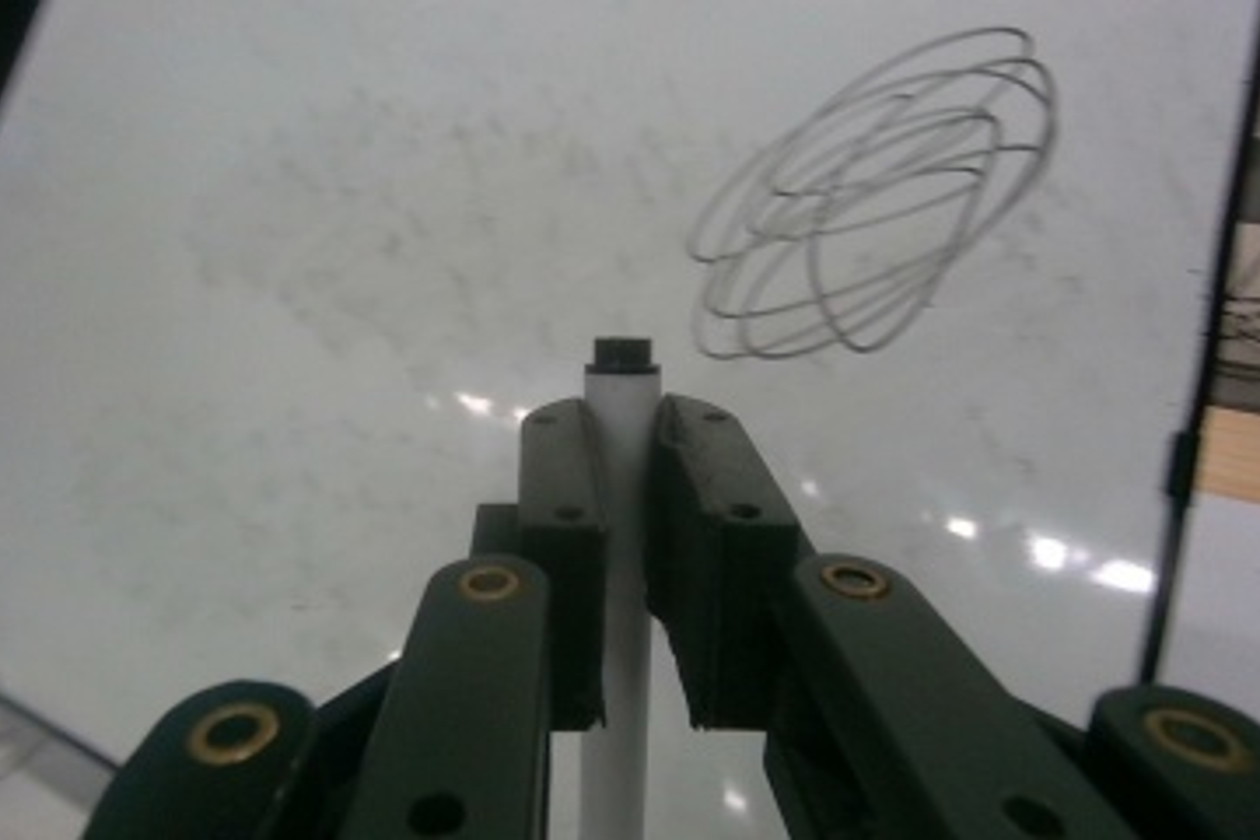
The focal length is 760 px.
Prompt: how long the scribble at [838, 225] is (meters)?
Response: ~0.094 metres

